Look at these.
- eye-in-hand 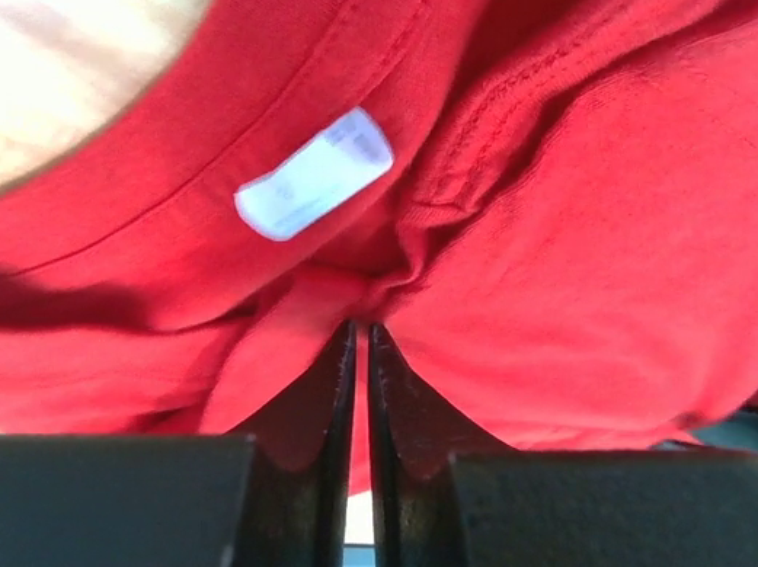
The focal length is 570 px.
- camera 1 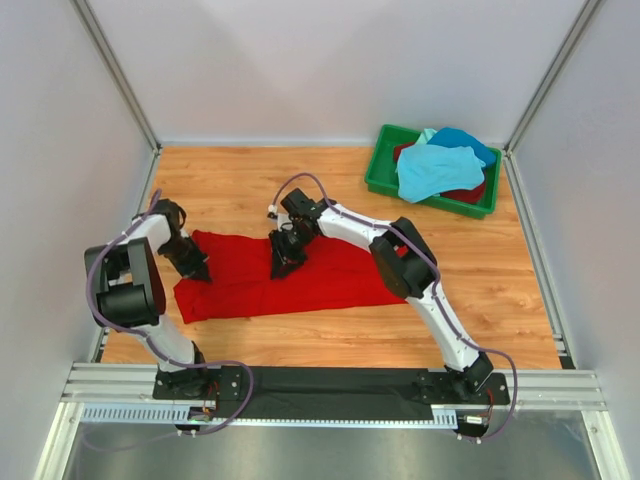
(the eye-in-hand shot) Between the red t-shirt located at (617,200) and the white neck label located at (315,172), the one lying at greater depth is the red t-shirt.
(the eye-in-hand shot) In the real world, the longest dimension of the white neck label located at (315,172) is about 3 centimeters.
